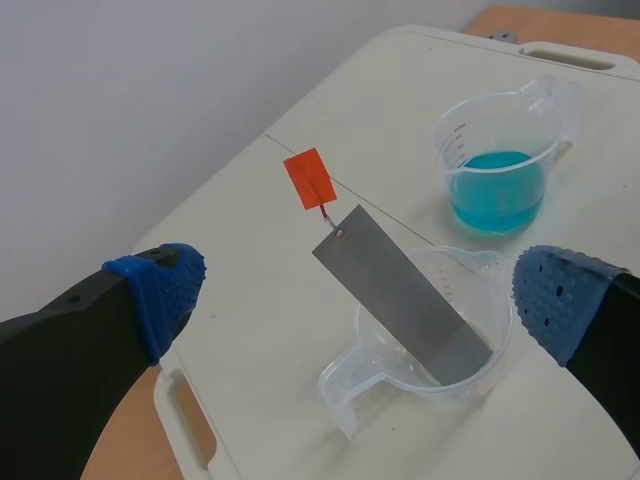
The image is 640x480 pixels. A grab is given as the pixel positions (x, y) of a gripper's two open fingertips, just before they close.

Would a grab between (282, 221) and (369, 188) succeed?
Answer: Yes

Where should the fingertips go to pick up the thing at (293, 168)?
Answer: [[292, 221], [356, 182]]

